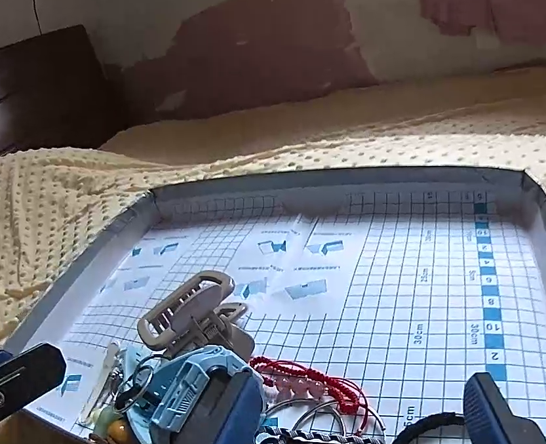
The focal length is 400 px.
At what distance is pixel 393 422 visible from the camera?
150mm

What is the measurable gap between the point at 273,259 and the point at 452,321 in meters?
0.14

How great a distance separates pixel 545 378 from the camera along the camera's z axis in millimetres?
140

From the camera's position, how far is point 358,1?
954mm

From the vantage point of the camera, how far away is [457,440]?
0.13m

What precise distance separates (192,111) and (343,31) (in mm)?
557

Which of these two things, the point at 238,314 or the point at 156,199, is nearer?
the point at 238,314

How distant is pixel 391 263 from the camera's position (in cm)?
24.7

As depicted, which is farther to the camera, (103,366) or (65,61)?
(65,61)

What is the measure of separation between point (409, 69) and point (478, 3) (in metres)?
0.27

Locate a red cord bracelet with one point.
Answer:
(315, 380)

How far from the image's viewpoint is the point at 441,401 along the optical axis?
0.15 meters

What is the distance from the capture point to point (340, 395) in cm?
17.1

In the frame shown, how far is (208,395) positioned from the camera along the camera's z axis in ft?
0.45

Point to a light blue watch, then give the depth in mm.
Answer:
[187,393], 138 mm

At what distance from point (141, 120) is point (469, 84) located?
1.08 meters

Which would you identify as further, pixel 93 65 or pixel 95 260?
pixel 93 65

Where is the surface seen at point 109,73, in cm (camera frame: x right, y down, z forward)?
(-60.8, -54.2, 131.3)

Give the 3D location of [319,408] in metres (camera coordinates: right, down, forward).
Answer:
(0.019, 0.084, 0.169)
